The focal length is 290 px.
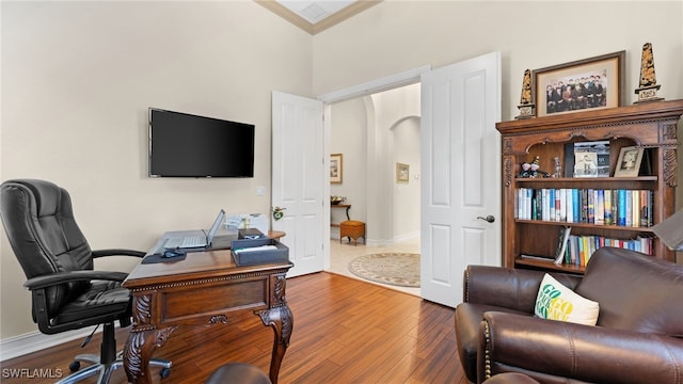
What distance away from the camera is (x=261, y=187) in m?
3.70

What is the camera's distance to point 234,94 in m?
3.40

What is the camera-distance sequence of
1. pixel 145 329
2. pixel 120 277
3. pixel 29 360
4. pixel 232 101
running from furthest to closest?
1. pixel 232 101
2. pixel 29 360
3. pixel 120 277
4. pixel 145 329

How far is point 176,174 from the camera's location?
2.86 metres

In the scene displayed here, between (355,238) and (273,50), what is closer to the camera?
(273,50)

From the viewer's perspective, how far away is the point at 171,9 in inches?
113

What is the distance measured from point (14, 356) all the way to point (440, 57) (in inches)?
175

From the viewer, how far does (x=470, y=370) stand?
1.39 meters

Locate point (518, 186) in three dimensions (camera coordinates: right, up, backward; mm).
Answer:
(1552, 52, -2516)

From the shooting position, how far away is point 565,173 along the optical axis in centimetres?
234

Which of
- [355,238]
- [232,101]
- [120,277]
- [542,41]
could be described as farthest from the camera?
[355,238]

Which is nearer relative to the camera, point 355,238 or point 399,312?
point 399,312

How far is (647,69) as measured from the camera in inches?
73.9

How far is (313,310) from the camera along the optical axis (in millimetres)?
2834

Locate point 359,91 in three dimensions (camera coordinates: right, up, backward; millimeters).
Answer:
(232, 1331, -3779)

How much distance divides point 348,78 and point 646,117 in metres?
2.96

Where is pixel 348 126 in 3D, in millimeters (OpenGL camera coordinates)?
(160, 1513, -6602)

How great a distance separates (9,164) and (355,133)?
530 cm

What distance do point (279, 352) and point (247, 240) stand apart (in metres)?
0.65

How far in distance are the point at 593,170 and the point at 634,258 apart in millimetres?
978

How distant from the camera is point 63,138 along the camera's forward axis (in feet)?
7.52

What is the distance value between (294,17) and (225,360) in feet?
13.3

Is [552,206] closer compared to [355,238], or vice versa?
[552,206]
